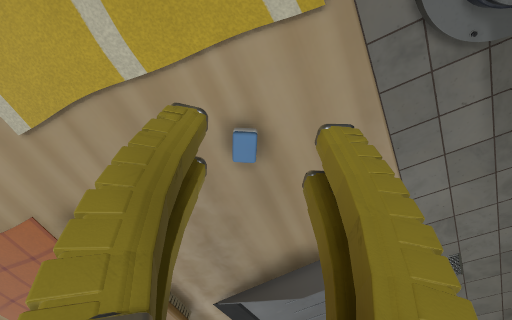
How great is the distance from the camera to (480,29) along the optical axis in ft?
3.028

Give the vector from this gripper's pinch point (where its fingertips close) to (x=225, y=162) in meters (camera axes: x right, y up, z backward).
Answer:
(-0.037, -0.005, -0.174)

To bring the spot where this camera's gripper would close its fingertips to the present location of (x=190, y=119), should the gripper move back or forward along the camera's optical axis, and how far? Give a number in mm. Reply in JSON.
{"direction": "back", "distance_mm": 22}

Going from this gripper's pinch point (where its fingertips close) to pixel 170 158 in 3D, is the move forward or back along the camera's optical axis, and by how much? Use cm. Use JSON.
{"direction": "back", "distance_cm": 4.7}

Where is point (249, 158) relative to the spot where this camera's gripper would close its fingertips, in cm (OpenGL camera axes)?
(-0.9, -0.1, -15.1)

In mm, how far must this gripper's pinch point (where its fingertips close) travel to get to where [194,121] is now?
40

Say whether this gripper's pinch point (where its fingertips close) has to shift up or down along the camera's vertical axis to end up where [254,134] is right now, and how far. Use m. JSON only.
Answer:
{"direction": "up", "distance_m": 0.024}

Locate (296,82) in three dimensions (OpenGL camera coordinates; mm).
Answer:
(40, 77, -272)

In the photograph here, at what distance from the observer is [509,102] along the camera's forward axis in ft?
3.594

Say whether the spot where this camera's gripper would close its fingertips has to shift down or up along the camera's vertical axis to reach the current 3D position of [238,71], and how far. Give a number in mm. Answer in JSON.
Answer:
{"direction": "up", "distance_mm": 84}

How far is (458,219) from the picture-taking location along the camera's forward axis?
4.636ft

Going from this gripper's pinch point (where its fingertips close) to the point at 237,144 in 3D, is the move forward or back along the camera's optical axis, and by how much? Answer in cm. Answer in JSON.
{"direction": "forward", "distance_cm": 14.2}

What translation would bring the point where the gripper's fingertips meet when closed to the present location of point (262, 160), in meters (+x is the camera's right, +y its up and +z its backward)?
(0.006, -0.003, -0.171)

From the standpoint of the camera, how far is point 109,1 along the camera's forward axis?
0.771 ft

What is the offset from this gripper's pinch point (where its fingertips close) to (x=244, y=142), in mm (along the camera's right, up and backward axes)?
(-14, 16, -141)

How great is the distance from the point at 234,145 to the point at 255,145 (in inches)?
0.87

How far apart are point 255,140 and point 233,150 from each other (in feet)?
0.087

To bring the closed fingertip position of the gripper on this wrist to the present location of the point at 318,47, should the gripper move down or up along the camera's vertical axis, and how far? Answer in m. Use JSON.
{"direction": "up", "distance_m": 0.102}

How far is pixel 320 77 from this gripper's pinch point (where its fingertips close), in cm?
15.8

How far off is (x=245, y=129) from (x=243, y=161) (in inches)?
1.38
